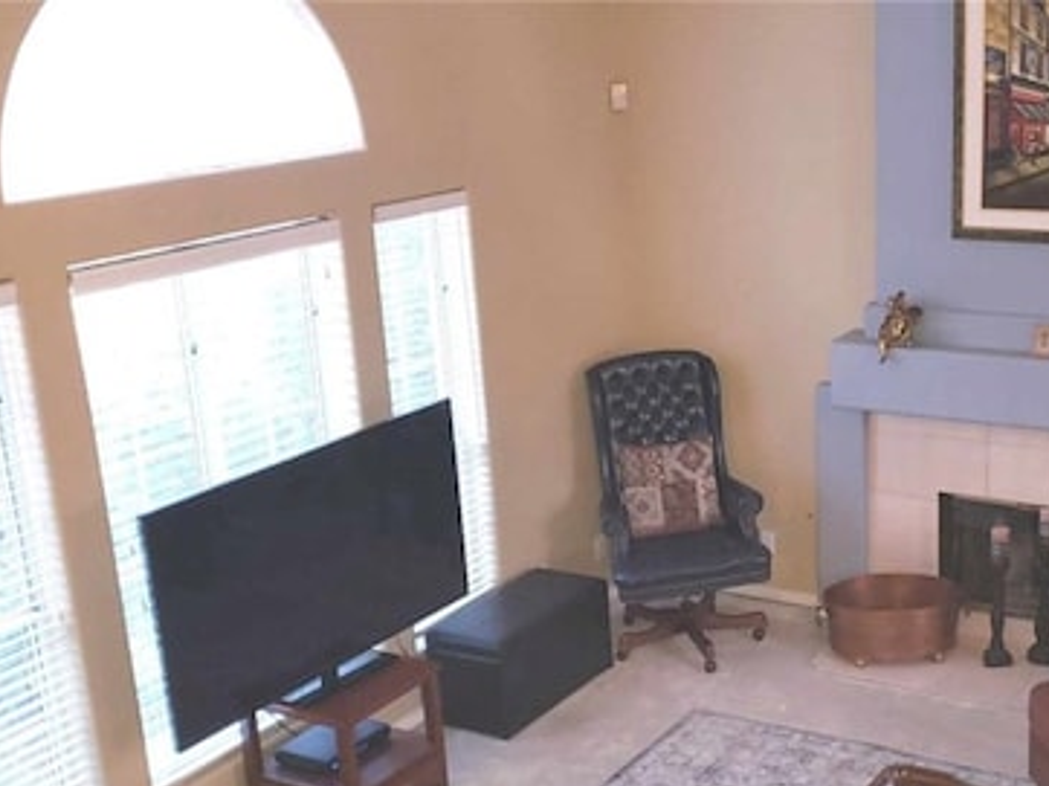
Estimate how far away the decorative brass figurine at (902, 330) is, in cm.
584.0
